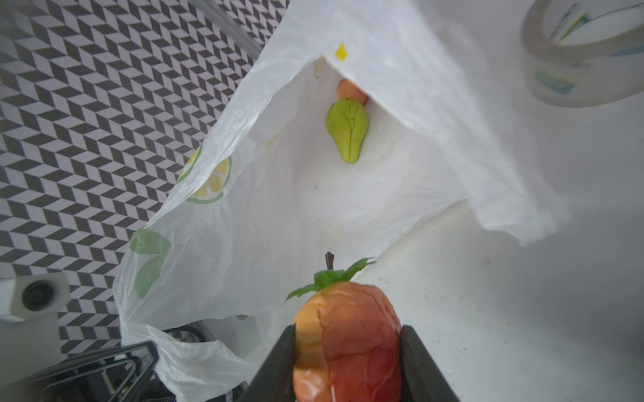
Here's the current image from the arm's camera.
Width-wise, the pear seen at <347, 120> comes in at 57 mm.
